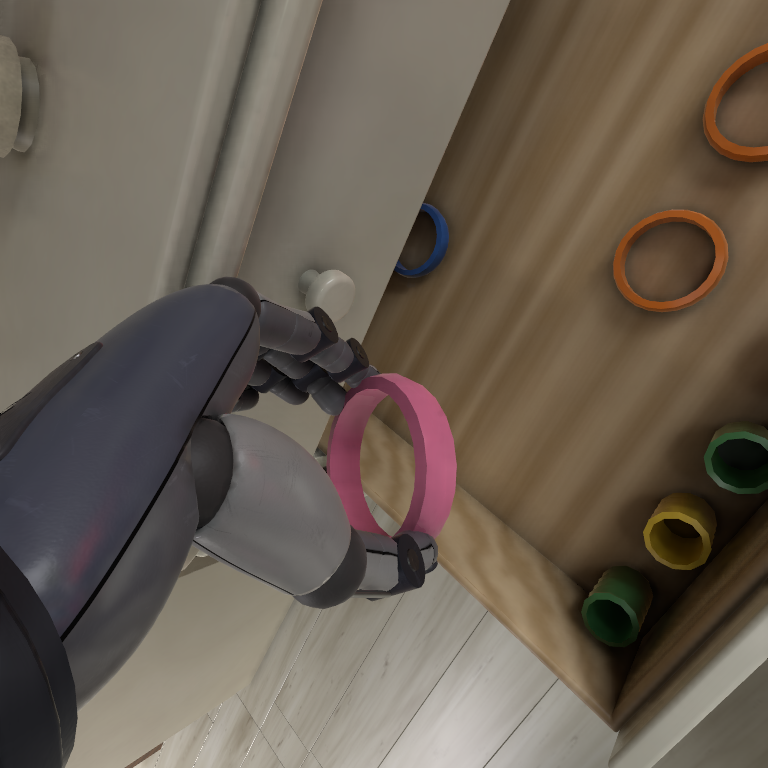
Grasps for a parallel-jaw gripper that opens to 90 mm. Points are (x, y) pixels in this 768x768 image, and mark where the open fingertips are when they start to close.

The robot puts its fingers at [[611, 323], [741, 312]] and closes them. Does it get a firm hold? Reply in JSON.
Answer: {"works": false, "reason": "slips"}

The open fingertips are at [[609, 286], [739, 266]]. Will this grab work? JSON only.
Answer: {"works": true}

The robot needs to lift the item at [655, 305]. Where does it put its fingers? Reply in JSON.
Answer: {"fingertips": [[619, 304], [726, 216]]}

